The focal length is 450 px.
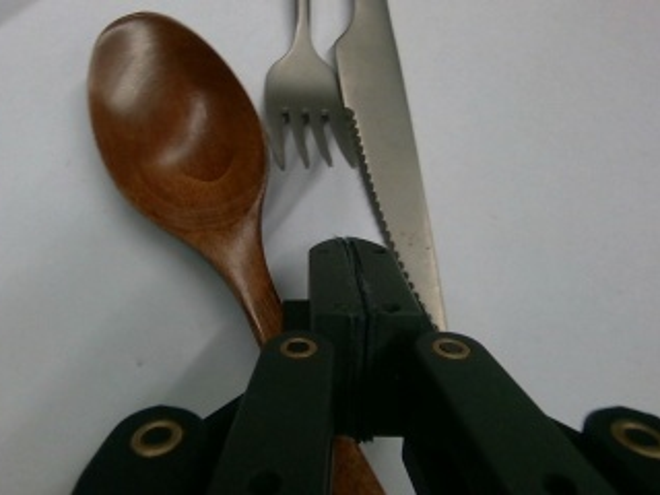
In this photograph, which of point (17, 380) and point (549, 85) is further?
point (549, 85)

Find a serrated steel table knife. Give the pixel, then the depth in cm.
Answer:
[392, 155], 13.6 cm

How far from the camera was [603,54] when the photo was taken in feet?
0.548

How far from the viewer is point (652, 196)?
14.6 cm

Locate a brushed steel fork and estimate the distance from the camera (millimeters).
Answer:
(304, 93), 138 millimeters

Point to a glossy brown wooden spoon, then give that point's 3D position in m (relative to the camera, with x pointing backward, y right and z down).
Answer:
(180, 145), at (-0.108, -0.037, -0.025)

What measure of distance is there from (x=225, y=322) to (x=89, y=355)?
34 millimetres

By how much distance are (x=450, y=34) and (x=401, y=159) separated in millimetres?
59

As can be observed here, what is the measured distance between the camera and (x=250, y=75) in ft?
0.467

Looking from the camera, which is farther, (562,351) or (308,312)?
(562,351)

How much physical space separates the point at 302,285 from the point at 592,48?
14.5 centimetres

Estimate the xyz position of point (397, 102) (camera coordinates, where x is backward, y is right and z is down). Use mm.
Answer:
(-143, 21, -46)

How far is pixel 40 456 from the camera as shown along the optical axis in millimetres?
97

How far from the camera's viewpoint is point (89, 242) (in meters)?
0.116

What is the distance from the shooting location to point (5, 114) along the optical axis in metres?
0.125

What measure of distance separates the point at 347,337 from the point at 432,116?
0.094 m

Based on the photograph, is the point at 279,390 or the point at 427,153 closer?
the point at 279,390

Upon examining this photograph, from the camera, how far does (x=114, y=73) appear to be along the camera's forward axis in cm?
9.5

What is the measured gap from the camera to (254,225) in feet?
0.333

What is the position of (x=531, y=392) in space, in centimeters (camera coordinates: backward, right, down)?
(-11.8, 5.2, 3.8)
